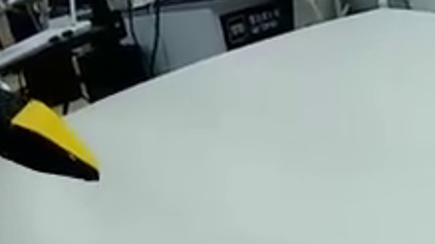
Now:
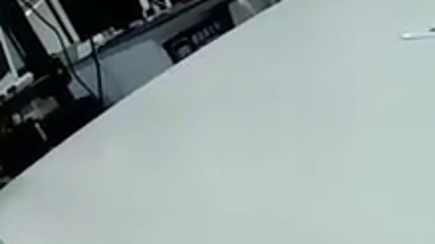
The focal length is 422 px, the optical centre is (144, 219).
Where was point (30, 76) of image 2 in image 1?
[88, 24]
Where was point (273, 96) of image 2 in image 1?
[325, 122]
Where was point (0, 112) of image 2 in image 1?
[48, 50]
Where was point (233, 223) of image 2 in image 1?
out of view
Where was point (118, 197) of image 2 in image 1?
[155, 180]
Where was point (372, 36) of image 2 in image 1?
[432, 91]
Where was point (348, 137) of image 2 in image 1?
[387, 197]
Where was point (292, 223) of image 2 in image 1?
out of view
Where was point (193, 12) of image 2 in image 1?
out of view
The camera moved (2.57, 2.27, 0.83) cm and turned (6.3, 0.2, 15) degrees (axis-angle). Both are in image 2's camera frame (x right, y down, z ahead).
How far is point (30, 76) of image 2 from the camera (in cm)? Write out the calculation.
Same point in image 1: (88, 24)
Lens distortion: too large to triangulate
Depth by eye ~ 66.4 cm
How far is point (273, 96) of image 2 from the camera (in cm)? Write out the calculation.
Same point in image 1: (325, 122)
Lens distortion: too large to triangulate
Depth by eye ~ 36.7 cm
